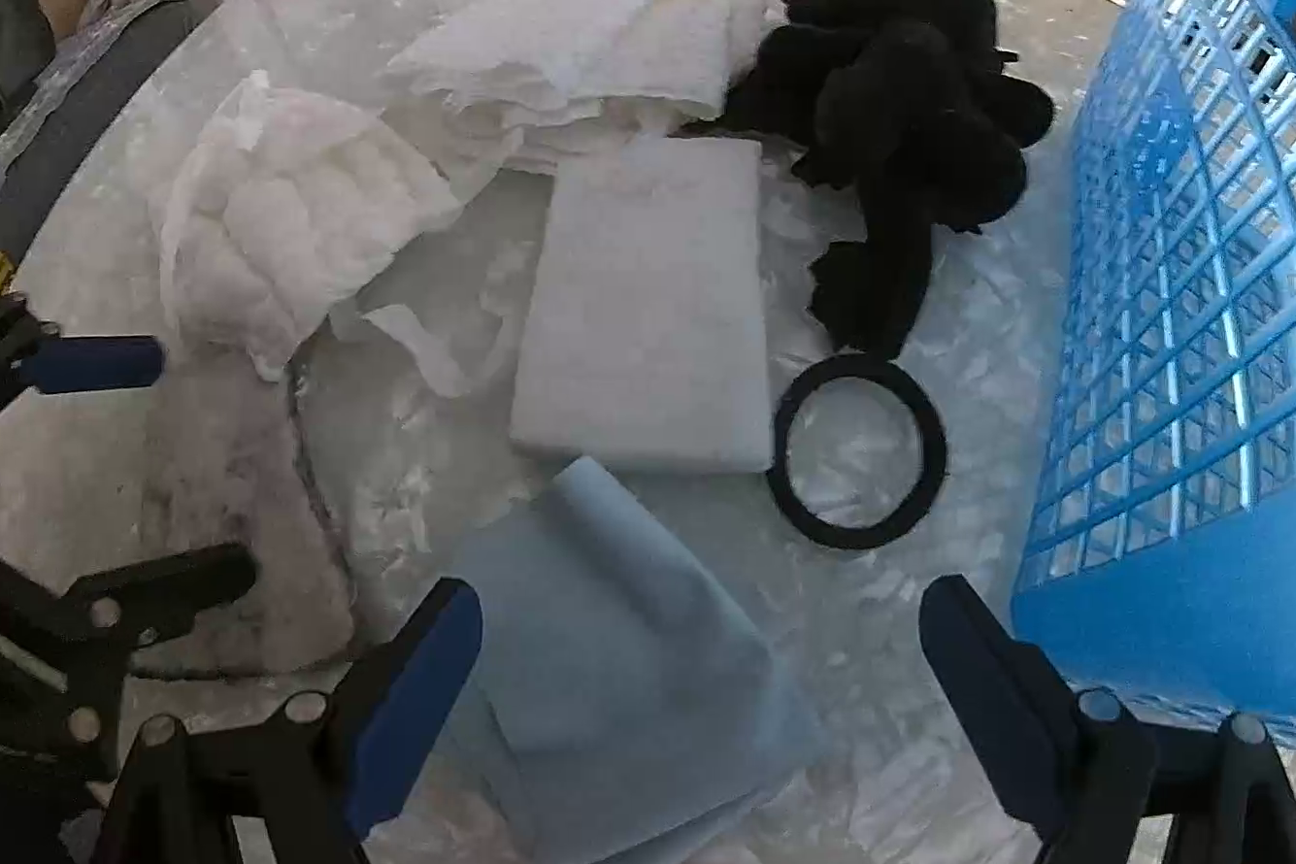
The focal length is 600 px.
Tell me how wide the white foam block near column 649, row 302 is. Answer in metres. No need to be exact.
Answer: Width-wise, the white foam block near column 649, row 302 comes in at 0.07 m.
distance the folded light blue cloth near column 621, row 689 and the thin white sheet near column 602, row 18
Answer in metres. No need to be exact.
Answer: The segment joining the folded light blue cloth near column 621, row 689 and the thin white sheet near column 602, row 18 has a length of 0.21 m.
Could you estimate how far the folded light blue cloth near column 621, row 689 is from the camera? Answer in metres. No need to be exact.
Answer: By my estimate, the folded light blue cloth near column 621, row 689 is 0.13 m from the camera.
